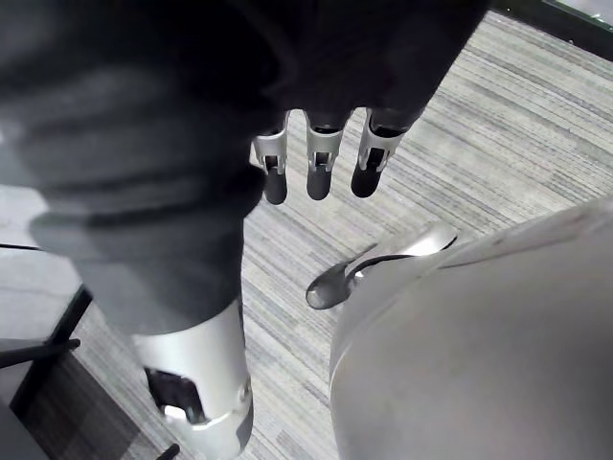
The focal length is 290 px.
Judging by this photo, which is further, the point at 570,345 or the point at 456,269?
the point at 456,269

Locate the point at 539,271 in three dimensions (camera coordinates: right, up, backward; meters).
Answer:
(0.114, -0.015, -0.135)

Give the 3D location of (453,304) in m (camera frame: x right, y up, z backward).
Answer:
(0.084, -0.034, -0.156)

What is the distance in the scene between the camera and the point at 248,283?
28.12 inches

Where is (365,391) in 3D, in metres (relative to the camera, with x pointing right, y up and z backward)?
(0.039, -0.087, -0.166)

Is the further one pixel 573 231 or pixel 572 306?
pixel 573 231

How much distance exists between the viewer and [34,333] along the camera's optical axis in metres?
0.668

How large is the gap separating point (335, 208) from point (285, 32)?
614 mm

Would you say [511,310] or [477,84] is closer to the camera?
[511,310]

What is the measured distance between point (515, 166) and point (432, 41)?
0.641 m

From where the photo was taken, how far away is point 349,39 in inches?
2.41

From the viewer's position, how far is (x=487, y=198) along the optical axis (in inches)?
22.50

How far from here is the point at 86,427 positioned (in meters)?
0.750

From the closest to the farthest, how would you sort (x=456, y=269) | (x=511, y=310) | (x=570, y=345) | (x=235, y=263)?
(x=235, y=263) → (x=570, y=345) → (x=511, y=310) → (x=456, y=269)

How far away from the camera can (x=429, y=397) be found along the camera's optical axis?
0.442 ft

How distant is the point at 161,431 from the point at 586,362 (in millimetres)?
830

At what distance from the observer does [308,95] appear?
0.074 metres

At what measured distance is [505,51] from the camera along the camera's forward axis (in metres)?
0.582

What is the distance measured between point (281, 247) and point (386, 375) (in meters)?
0.545

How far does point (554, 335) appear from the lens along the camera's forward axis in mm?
113

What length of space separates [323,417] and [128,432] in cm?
48.8

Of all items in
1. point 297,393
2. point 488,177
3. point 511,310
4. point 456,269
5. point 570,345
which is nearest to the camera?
point 570,345

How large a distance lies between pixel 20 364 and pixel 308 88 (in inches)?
32.05
